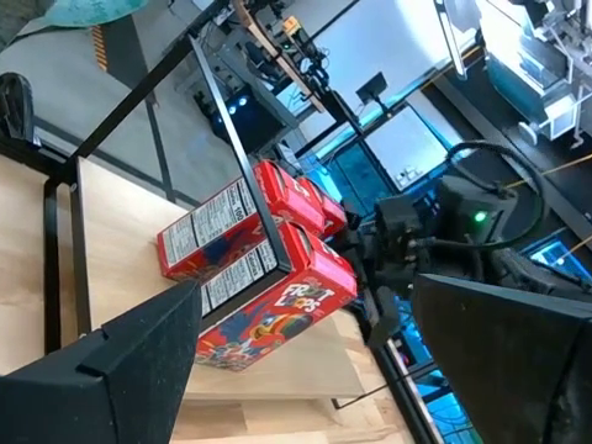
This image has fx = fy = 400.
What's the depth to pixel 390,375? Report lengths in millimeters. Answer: Measured from the camera, pixel 390,375 is 718 millimeters away.
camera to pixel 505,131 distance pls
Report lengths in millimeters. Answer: Looking through the camera, pixel 505,131 is about 2099 millimeters away.
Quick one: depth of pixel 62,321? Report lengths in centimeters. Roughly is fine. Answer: Relative to the camera, pixel 62,321 sits at a depth of 26 centimeters.
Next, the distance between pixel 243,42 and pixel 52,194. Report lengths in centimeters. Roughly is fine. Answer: The 3D distance between pixel 243,42 and pixel 52,194 comes to 163 centimeters.
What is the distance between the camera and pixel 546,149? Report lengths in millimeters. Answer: The camera sees pixel 546,149 at a depth of 2009 millimeters.
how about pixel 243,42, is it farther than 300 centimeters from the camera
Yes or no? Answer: no
